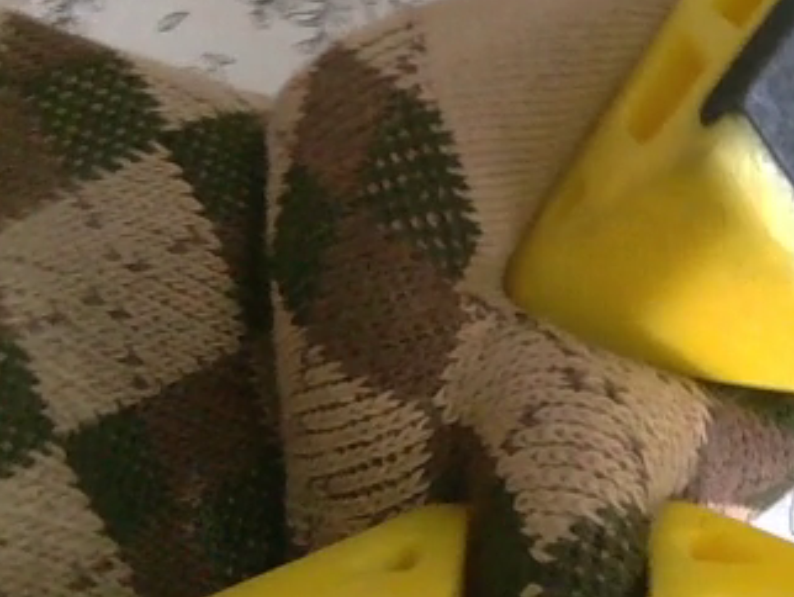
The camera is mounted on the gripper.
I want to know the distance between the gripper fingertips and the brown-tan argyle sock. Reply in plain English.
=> The brown-tan argyle sock is located 5 centimeters from the end effector's fingertips.
